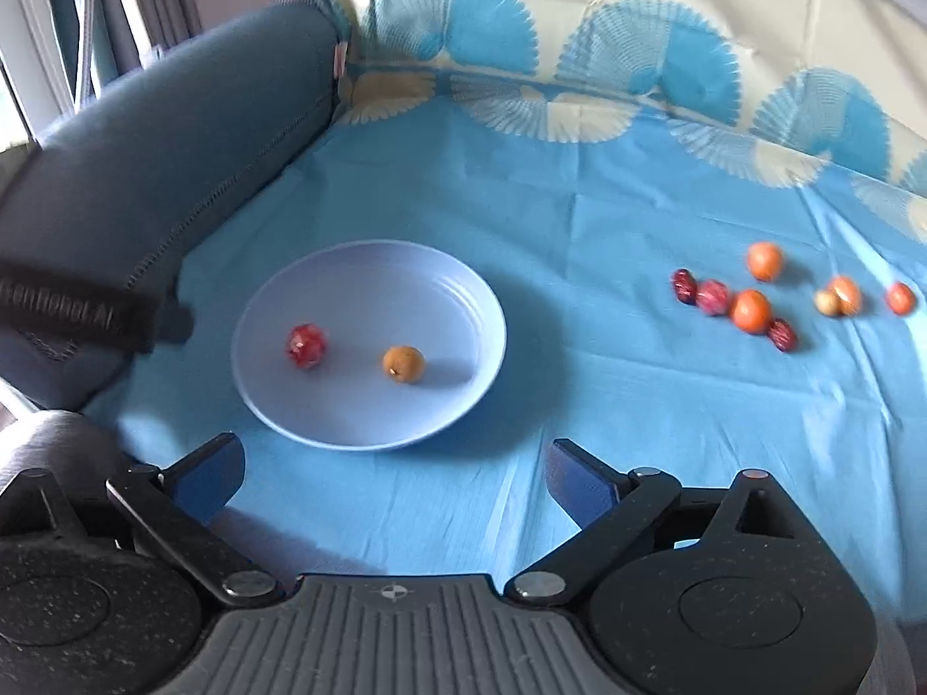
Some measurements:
Prompt: What depth does the camera see the plastic-wrapped orange fruit seen at (753,314) at? I need it in millimeters. Leave out the unit.
Response: 328

Prompt: Tell me the distance from the viewpoint to the light blue cloth seen at (577,233). I need it in millimeters. Leave out the unit.
Response: 442

Prompt: Planning a pinch grasp on the pale blue plate seen at (376,296): how wide is it? I need it in millimeters. Leave out the unit.
Response: 193

